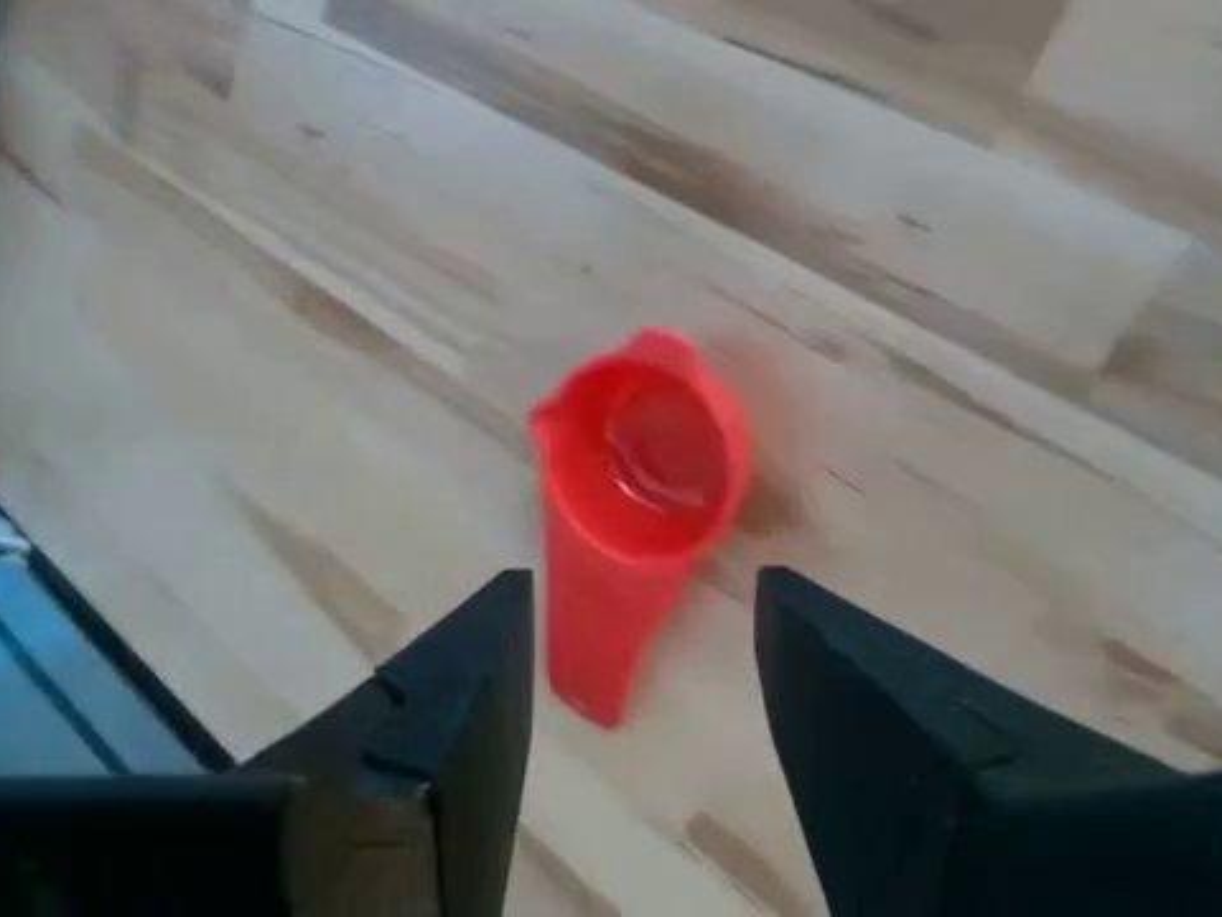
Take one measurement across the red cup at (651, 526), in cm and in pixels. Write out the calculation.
True size ≈ 5.6 cm
Edges: (545, 534), (733, 521)
Size in the image = sqrt((733 - 545)^2 + (534 - 521)^2) = 188 px
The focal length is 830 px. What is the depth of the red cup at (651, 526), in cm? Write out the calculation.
Distance from the camera = focal length * true size / size in the image = 830 * 5.6 / 188 = 24.7 cm
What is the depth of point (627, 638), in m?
0.251
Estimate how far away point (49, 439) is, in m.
0.440
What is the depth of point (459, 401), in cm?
29.6
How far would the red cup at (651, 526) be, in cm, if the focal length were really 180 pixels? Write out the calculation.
Distance from the camera = focal length * true size / size in the image = 180 * 5.6 / 188 = 5.4 cm
